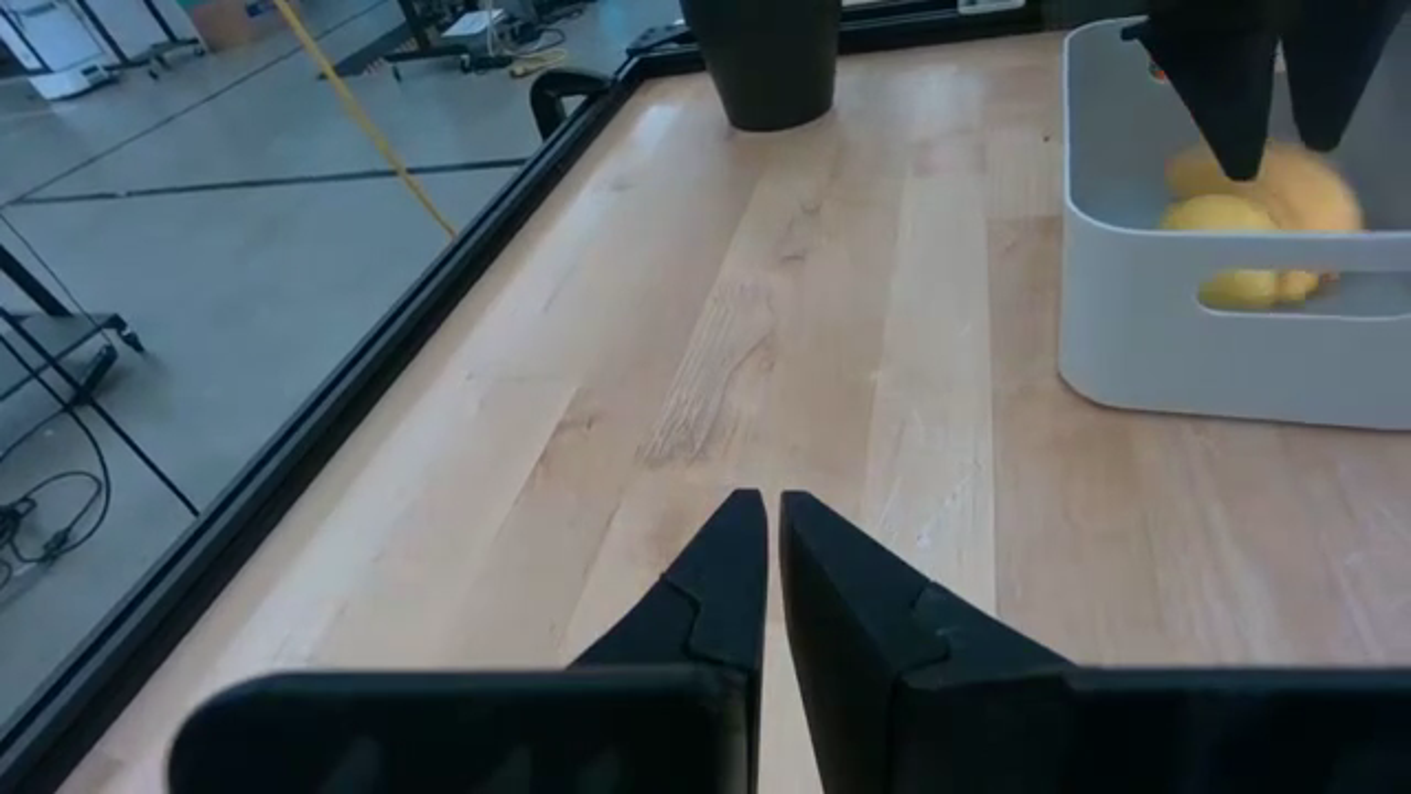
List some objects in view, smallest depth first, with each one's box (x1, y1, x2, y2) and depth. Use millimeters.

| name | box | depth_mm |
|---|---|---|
| light gray plastic bin | [1058, 20, 1411, 430] | 240 |
| black cup | [681, 0, 840, 132] | 489 |

